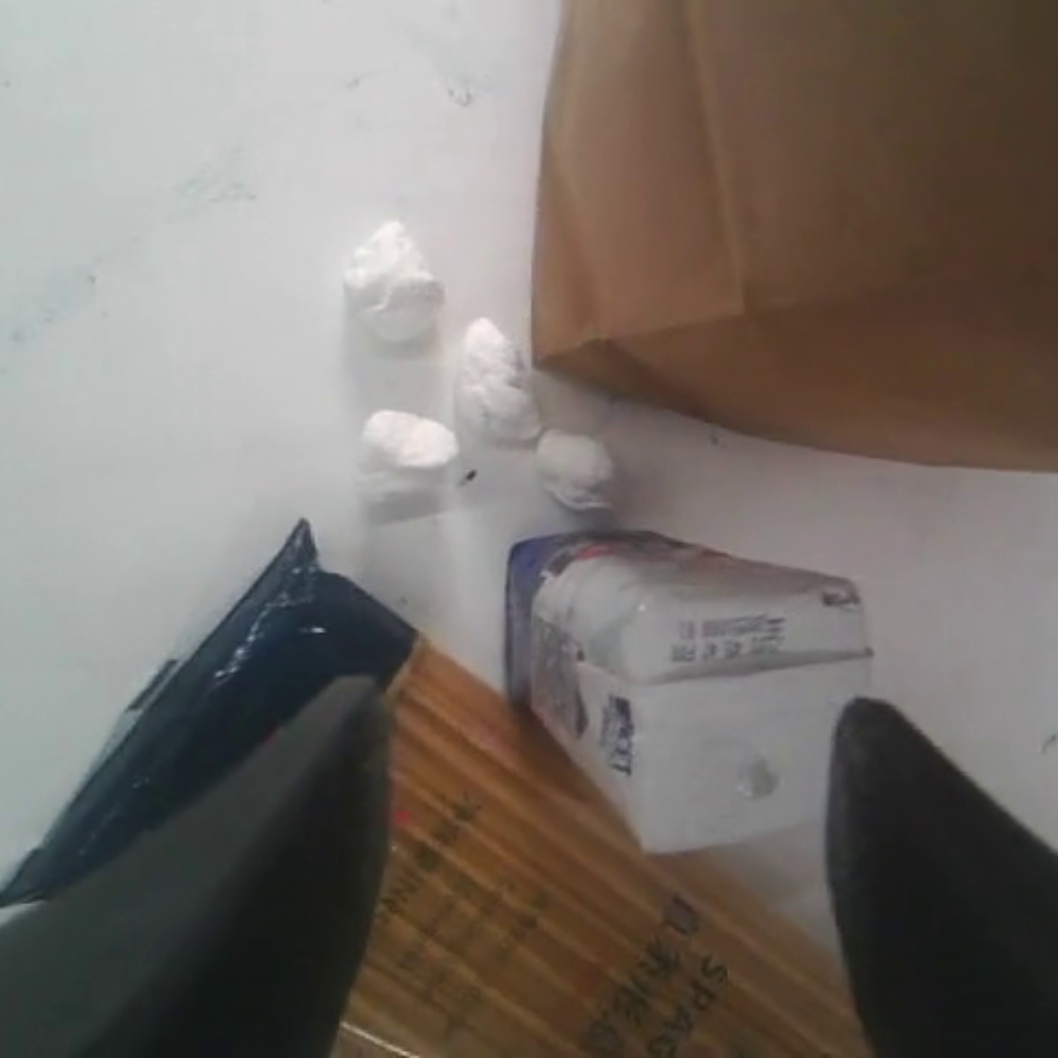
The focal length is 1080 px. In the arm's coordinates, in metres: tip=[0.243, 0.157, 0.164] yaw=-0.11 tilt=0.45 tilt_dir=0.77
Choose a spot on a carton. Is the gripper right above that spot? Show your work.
Carton: pixel (686, 682)
Going straight down, the gripper lands at: (423, 596)
Error right in the image ~ 0.025 m
Error up in the image ~ 0.001 m
Image right, in the arm's axes = (cos(yaw), sin(yaw)) = (cos(-0.11), sin(-0.11)) = (0.994, -0.110)
Image up, in the arm's axes = (-sin(yaw), cos(yaw)) = (0.110, 0.994)
Move = error right * image right + error up * image up = 0.025 * (0.994, -0.110) + 0.001 * (0.110, 0.994) = (0.025, -0.002) m
Target = tip + move = (0.243, 0.157) + (0.025, -0.002) = (0.268, 0.155) m
Length of the move = sqrt(0.025**2 + (-0.002)**2) = 0.025 m
Lined up (within 0.02 m)? 0.025 >= 0.02, so no
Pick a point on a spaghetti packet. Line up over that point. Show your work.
Spaghetti packet: pixel (556, 929)
Going straight down, the gripper lands at: (423, 596)
Error right in the image ~ 0.029 m
Error up in the image ~ -0.073 m
Image right, in the arm's axes = (cos(yaw), sin(yaw)) = (cos(-0.11), sin(-0.11)) = (0.994, -0.110)
Image up, in the arm's axes = (-sin(yaw), cos(yaw)) = (0.110, 0.994)
Move = error right * image right + error up * image up = 0.029 * (0.994, -0.110) + (-0.073) * (0.110, 0.994) = (0.021, -0.076) m
Target = tip + move = (0.243, 0.157) + (0.021, -0.076) = (0.264, 0.081) m
Length of the move = sqrt(0.021**2 + (-0.076)**2) = 0.079 m
Lined up before moving (within 0.02 m)? 0.079 >= 0.02, so no
